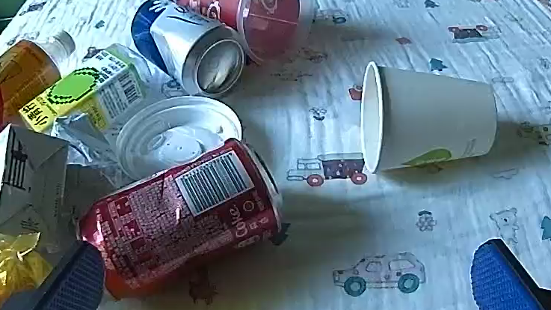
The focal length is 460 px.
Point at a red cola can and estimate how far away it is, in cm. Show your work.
Pixel: (185, 217)
Endpoints: (160, 171), (201, 259)
Apparent size = √((201 − 160)² + (259 − 171)²) = 97 px
True size ≈ 5.3 cm
Distance from the camera = focal length × true size ÷ apparent size = 460 × 5.3 ÷ 97 = 25.1 cm
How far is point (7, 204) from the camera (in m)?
0.21
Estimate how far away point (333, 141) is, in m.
0.34
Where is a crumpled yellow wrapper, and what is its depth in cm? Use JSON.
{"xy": [13, 273], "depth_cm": 18.4}
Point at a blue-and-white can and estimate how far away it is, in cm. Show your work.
Pixel: (188, 49)
Endpoints: (172, 75), (202, 16)
Apparent size = √((202 − 172)² + (75 − 16)²) = 66 px
True size ≈ 5.3 cm
Distance from the camera = focal length × true size ÷ apparent size = 460 × 5.3 ÷ 66 = 36.9 cm
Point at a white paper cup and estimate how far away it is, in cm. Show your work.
Pixel: (428, 120)
Endpoints: (429, 72), (429, 165)
Apparent size = 165 − 72 = 93 px
True size ≈ 6.1 cm
Distance from the camera = focal length × true size ÷ apparent size = 460 × 6.1 ÷ 93 = 30.2 cm
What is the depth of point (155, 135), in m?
0.36
